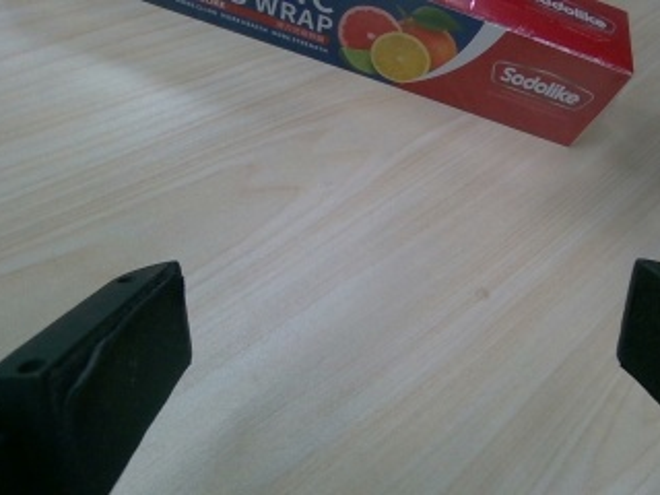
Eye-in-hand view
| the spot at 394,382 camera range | 16.7 cm. |
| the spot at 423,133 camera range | 23.0 cm. |
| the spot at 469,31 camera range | 20.8 cm. |
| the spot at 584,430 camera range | 16.7 cm. |
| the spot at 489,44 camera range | 21.0 cm. |
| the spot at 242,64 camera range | 23.4 cm. |
